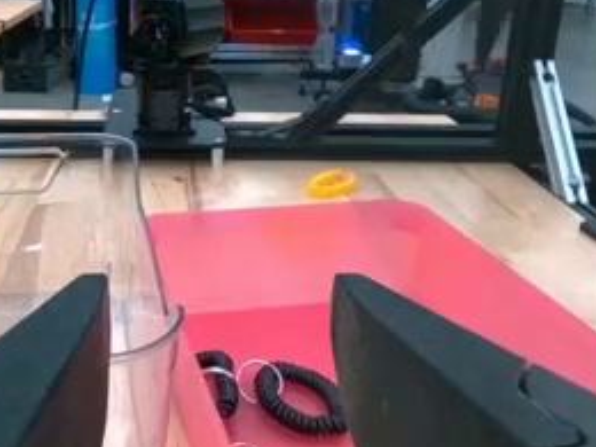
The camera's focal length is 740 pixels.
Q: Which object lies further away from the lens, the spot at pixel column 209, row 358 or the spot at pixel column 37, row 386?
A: the spot at pixel column 209, row 358
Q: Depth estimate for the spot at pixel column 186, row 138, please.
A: about 75.2 cm
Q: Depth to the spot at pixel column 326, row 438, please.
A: about 37.7 cm
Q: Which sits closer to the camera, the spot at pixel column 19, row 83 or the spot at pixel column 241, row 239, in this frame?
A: the spot at pixel column 241, row 239
